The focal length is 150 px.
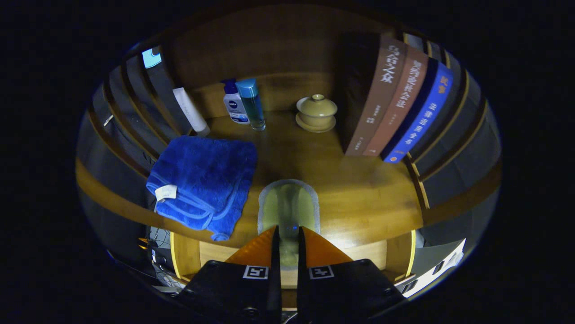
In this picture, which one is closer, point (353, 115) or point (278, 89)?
point (353, 115)

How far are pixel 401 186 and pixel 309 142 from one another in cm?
21.6

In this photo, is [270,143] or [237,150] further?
[270,143]

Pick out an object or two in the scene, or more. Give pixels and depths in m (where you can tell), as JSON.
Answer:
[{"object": "folded blue towel", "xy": [202, 180], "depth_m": 0.183}, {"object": "white tube", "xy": [191, 110], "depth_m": 0.243}, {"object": "wooden countertop", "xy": [359, 193], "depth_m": 0.231}, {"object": "saucer", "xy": [316, 128], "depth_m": 0.292}, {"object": "white-and-blue bottle", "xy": [234, 104], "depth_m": 0.266}, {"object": "drawer", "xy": [211, 254]}]

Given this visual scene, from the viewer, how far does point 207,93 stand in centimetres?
27.4

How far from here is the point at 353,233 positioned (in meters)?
0.195

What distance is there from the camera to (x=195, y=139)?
224 mm

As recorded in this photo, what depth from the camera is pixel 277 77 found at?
25.6 centimetres

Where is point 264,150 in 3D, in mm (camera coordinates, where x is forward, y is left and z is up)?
(289, 53, 41)

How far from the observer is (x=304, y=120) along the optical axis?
0.283m

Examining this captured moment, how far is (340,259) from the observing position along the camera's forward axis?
0.237 feet

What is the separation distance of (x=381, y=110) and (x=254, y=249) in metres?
0.233

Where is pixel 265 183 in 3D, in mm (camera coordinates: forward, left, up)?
(251, 45, -31)

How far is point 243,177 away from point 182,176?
0.337 feet

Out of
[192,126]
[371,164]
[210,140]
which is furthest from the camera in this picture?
[192,126]

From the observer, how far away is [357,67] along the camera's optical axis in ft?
0.502

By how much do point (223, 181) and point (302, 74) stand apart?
0.913ft

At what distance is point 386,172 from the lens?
0.247 metres
